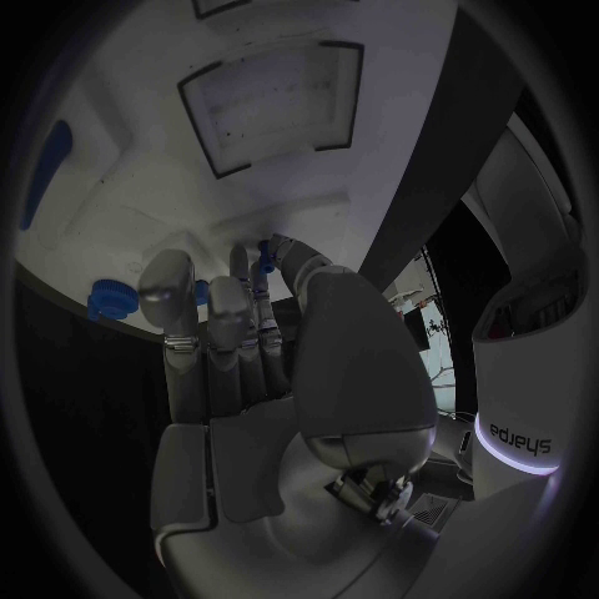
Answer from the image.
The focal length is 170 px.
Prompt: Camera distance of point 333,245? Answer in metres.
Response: ~0.163 m

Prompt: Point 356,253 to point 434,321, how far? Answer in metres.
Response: ~3.485 m

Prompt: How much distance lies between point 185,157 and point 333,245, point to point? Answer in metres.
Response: ~0.138 m

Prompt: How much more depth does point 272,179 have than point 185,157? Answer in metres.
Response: ~0.028 m

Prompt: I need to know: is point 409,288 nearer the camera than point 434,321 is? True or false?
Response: true

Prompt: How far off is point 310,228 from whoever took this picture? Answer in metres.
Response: ~0.134 m

